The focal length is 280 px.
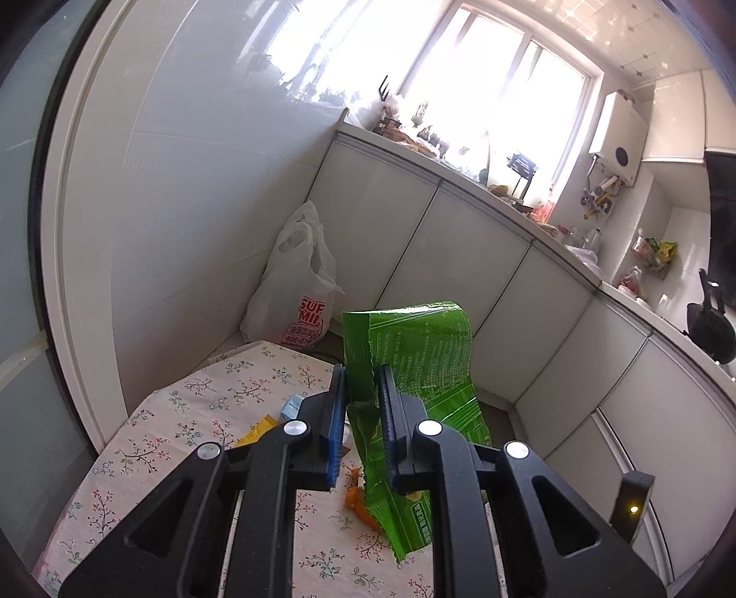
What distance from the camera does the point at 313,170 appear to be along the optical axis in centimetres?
86.5

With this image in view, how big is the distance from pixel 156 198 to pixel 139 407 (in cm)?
31.0

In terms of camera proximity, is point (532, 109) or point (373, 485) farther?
point (532, 109)

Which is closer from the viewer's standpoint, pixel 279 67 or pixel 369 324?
pixel 369 324

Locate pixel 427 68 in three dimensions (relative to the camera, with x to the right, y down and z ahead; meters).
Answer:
(0.382, -1.393, 1.200)

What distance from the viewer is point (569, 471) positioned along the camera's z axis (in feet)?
2.108

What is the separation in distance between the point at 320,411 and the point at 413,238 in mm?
937

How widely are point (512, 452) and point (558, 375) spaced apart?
121.7 centimetres

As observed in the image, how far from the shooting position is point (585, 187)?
1.194 metres

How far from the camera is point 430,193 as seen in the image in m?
0.897

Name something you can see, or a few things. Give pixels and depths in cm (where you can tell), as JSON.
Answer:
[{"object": "blue packet", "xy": [292, 407]}, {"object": "green bag", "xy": [414, 368], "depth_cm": 13.4}, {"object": "yellow wrapper", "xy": [258, 430]}]

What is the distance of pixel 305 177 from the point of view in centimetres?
84.5

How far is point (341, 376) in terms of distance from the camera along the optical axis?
11.1 cm

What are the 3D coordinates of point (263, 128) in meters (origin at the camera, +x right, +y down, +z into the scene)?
(-0.206, -0.369, 0.482)

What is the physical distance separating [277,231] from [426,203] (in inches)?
19.97

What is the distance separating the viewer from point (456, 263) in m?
0.972

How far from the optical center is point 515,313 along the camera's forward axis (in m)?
1.003

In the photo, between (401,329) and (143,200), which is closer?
(401,329)
